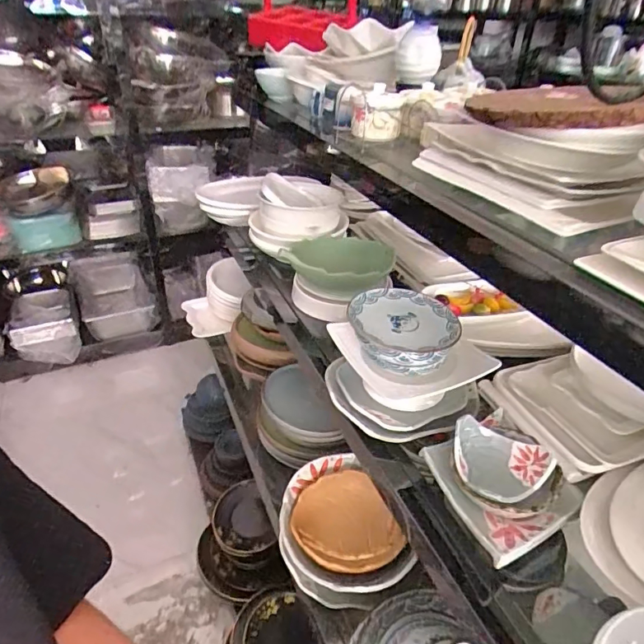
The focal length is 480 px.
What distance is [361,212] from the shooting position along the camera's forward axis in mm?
1336

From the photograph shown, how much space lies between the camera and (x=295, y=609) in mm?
1139

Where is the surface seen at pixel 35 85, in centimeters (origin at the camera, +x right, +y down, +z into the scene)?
(-133.3, -110.3, 221.5)

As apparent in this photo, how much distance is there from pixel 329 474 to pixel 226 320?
724 mm

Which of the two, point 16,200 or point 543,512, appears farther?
point 16,200

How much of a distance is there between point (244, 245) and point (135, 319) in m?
1.351

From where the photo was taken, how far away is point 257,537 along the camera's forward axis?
129.6 centimetres

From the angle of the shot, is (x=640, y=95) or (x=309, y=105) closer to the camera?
(x=640, y=95)

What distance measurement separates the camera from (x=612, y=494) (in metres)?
0.600

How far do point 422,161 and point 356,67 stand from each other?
0.537 m

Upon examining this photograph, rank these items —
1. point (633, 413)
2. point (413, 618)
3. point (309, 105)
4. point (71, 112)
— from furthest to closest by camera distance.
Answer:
point (71, 112) > point (309, 105) > point (413, 618) > point (633, 413)

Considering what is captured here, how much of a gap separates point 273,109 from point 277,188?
19.9 centimetres

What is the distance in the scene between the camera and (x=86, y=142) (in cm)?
252.8

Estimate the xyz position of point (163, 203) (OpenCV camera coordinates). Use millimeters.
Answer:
(-760, -571, 2281)

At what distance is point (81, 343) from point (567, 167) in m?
2.333

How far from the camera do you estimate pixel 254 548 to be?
1282mm

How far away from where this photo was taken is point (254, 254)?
4.468ft

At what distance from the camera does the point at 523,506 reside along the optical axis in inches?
22.62

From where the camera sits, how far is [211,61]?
93.06 inches

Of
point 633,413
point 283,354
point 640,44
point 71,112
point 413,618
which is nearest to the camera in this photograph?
point 633,413

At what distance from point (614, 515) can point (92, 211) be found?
227.2 cm

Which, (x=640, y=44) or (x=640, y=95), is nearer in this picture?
(x=640, y=95)

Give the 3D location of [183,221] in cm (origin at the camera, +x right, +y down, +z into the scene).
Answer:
(-66.5, -48.0, 228.1)
